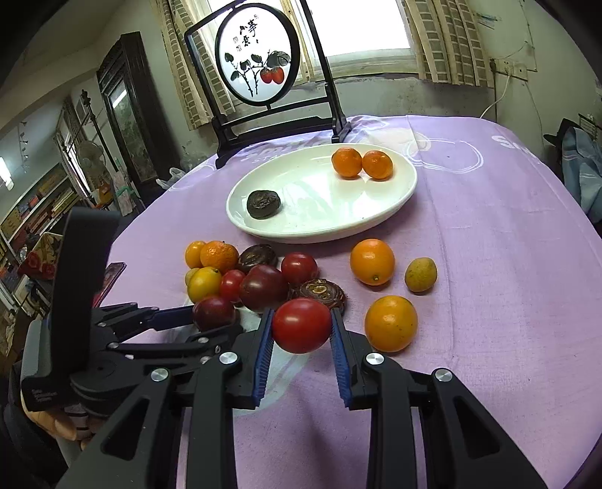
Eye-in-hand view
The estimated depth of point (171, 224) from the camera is 0.394 m.
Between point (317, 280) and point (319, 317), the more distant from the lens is point (317, 280).
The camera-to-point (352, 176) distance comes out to 0.324 m.
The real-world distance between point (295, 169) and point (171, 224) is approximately 0.257 m.
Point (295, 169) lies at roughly 0.379 m from the camera.
